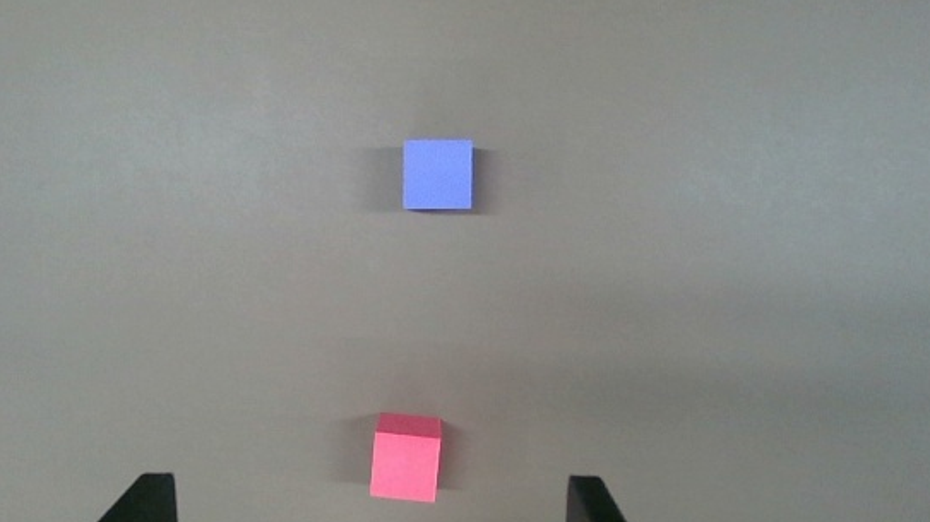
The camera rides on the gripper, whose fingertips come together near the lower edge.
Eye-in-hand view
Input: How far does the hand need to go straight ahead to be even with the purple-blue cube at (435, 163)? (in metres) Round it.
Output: Estimated 0.43 m.
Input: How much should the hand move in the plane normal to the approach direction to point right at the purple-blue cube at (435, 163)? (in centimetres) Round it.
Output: It's 3 cm right and 11 cm up.
